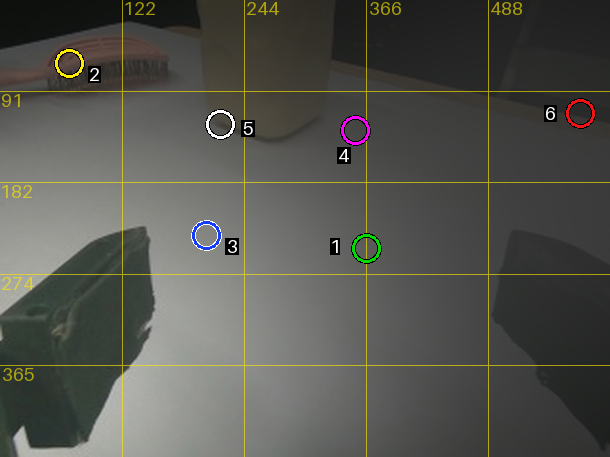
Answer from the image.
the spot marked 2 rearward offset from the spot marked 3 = 0.137 m
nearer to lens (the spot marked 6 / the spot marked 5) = the spot marked 5
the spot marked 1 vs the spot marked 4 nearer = the spot marked 1
